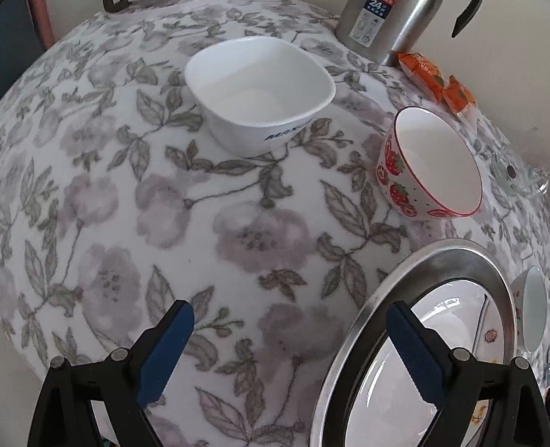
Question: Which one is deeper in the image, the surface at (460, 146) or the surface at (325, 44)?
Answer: The surface at (325, 44)

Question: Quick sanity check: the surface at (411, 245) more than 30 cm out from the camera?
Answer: No

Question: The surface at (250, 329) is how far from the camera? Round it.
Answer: About 17 cm

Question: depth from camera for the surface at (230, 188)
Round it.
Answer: About 20 cm

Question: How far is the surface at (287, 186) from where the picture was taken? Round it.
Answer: About 21 cm

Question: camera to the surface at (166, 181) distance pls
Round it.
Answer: About 19 cm

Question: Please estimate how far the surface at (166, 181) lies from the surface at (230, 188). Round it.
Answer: About 6 cm

